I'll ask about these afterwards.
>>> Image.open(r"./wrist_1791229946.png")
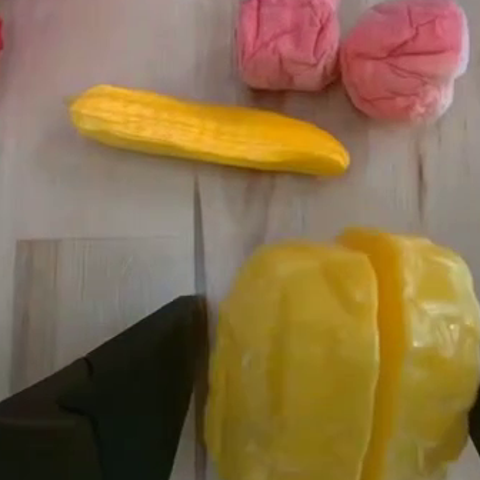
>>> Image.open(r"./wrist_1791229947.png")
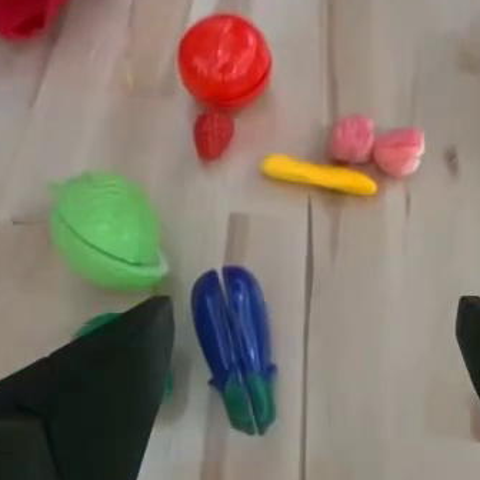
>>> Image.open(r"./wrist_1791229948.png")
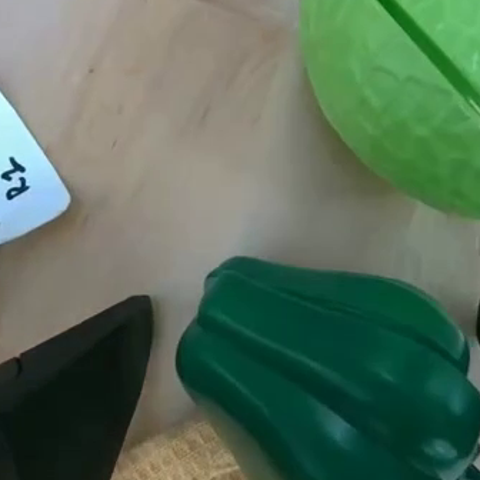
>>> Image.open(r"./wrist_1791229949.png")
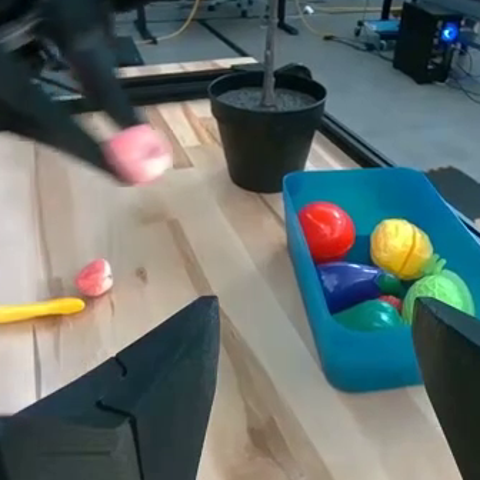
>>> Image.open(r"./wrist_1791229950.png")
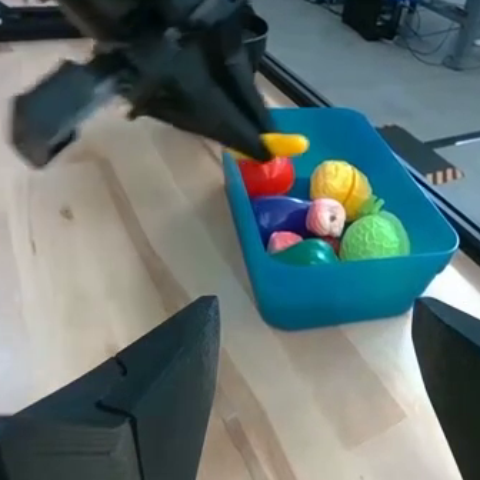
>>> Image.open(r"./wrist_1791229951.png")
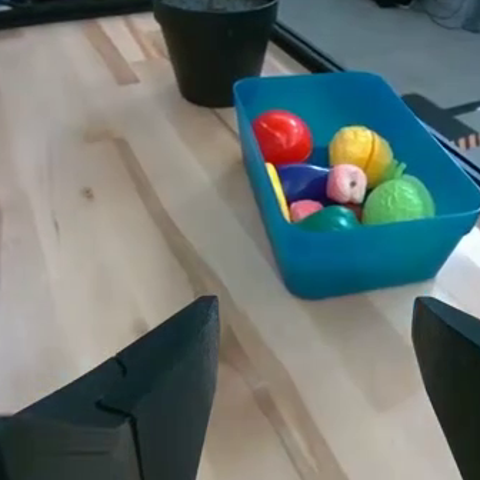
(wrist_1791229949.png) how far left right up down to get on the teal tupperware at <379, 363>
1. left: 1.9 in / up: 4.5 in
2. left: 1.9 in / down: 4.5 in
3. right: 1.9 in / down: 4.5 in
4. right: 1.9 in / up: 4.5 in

3

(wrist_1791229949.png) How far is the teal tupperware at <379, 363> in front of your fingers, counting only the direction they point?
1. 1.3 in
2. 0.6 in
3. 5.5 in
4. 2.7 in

3

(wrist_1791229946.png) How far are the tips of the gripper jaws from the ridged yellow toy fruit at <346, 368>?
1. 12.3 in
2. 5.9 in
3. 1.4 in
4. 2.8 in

3

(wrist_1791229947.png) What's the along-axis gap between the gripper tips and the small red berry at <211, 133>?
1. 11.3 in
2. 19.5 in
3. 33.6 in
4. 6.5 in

4

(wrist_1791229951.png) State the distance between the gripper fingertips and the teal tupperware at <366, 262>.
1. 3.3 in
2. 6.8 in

2

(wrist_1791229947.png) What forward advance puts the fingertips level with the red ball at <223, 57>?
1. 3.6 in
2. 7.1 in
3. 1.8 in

2

